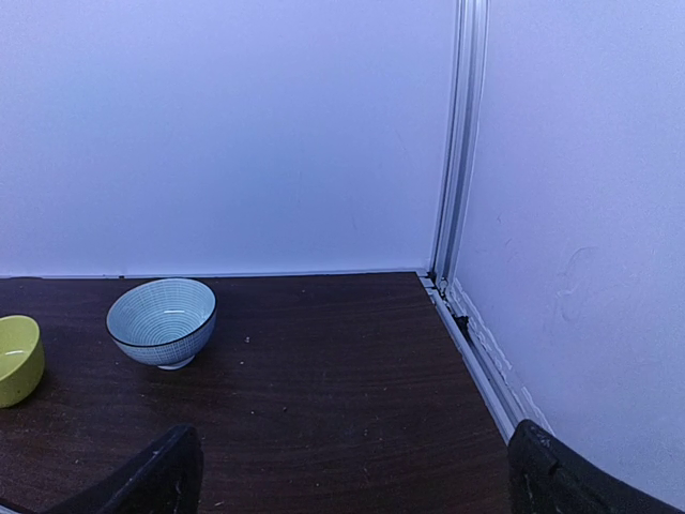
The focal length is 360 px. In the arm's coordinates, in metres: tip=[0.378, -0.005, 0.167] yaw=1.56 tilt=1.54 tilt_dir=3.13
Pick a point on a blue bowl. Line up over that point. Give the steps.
Blue bowl: at (161, 323)
Going straight down, the gripper lands: below the image
Error right in the image ~ -0.194 m
Error up in the image ~ 0.216 m
Image right, in the arm's axes = (cos(yaw), sin(yaw)) = (cos(1.56), sin(1.56)) = (0.011, 1.000)
Image up, in the arm's axes = (-sin(yaw), cos(yaw)) = (-1.000, 0.011)
Move = error right * image right + error up * image up = -0.194 * (0.011, 1.000) + 0.216 * (-1.000, 0.011) = (-0.218, -0.192) m
New position = tip + move = (0.378, -0.005) + (-0.218, -0.192) = (0.160, -0.197) m
Length of the move = sqrt((-0.218)**2 + (-0.192)**2) = 0.290 m
Already lined up (within 0.02 m)? 0.290 >= 0.02, so no
